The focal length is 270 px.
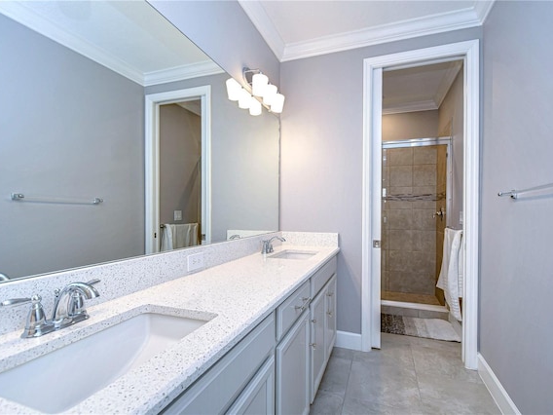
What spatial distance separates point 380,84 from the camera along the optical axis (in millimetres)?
2228

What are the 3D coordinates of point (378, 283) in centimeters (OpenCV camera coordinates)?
(85, 64, 225)

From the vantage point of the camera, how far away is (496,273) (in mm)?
1687

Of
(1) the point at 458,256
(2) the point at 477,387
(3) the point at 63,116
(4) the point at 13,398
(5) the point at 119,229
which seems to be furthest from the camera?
(1) the point at 458,256

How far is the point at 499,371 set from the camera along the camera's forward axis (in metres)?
1.60

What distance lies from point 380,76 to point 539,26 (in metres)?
1.08

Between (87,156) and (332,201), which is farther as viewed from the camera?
(332,201)

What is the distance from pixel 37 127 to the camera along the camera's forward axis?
0.79 m

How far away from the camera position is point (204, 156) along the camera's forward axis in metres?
1.51

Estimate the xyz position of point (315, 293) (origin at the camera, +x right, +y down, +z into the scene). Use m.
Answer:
(0.23, 0.51, 1.60)

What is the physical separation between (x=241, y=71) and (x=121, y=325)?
1.67m

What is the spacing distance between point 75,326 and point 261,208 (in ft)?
5.05

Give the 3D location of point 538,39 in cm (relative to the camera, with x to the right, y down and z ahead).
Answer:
(122, -78, 124)

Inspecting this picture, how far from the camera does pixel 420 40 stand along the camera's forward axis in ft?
6.85

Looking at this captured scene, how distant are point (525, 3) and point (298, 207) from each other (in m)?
1.82

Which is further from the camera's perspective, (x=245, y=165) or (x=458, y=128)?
(x=458, y=128)

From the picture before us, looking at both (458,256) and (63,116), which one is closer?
(63,116)

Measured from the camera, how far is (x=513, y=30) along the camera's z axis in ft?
4.89

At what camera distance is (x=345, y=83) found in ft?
7.45

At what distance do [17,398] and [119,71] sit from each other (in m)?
1.02

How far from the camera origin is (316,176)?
2.36m

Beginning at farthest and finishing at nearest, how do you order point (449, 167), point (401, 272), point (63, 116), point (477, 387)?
1. point (401, 272)
2. point (449, 167)
3. point (477, 387)
4. point (63, 116)

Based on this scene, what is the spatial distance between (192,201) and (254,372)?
873 mm
